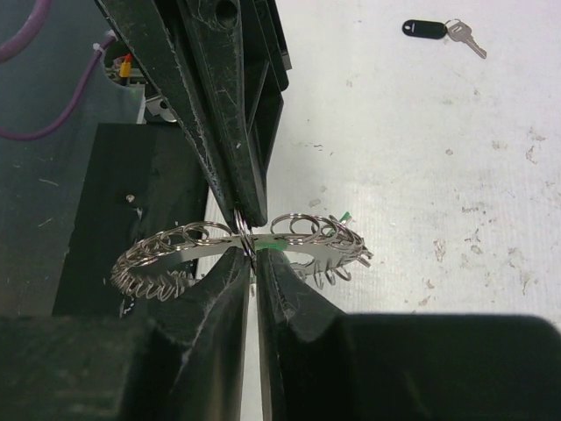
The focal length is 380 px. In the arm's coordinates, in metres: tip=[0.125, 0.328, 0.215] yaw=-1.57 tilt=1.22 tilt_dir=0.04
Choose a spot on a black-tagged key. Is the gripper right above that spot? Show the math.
Black-tagged key: at (415, 28)
Where the gripper would land: (279, 307)
Gap right in the picture ≈ 0.158 m
Gap up in the picture ≈ 0.302 m
Picture right, in the arm's axes = (cos(yaw), sin(yaw)) = (cos(-1.57), sin(-1.57)) = (0.001, -1.000)
Picture up, in the arm's axes = (-sin(yaw), cos(yaw)) = (1.000, 0.001)
Move = gap right × picture right + gap up × picture up = 0.158 × (0.001, -1.000) + 0.302 × (1.000, 0.001) = (0.302, -0.158) m
Target = tip + move = (0.125, 0.328) + (0.302, -0.158) = (0.427, 0.170) m
Distance to move = √(0.302² + (-0.158)²) = 0.341 m
Lined up (within 0.02 m)? 0.341 ≥ 0.02, so no
